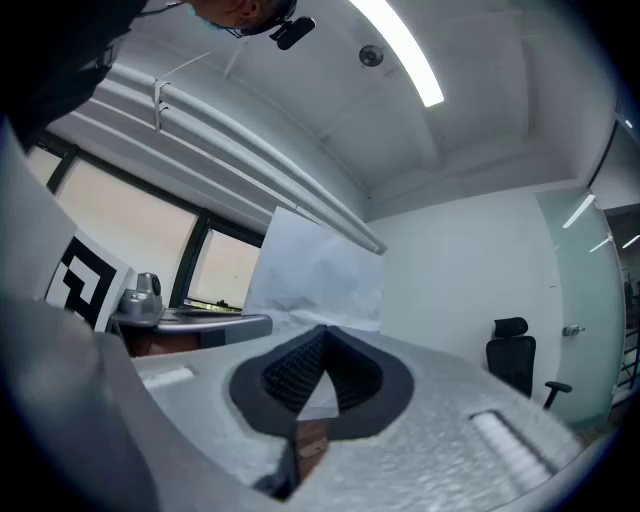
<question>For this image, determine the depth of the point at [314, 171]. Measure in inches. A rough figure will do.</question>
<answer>71 in</answer>
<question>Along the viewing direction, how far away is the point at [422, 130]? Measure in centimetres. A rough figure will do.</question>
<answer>136 cm</answer>
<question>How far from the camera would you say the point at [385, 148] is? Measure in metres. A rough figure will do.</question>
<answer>1.84 m</answer>
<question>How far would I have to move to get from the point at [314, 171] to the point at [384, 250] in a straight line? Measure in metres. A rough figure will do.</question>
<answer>1.41 m</answer>
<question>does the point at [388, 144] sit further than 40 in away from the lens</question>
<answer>Yes</answer>
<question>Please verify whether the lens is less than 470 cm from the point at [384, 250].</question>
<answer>Yes</answer>
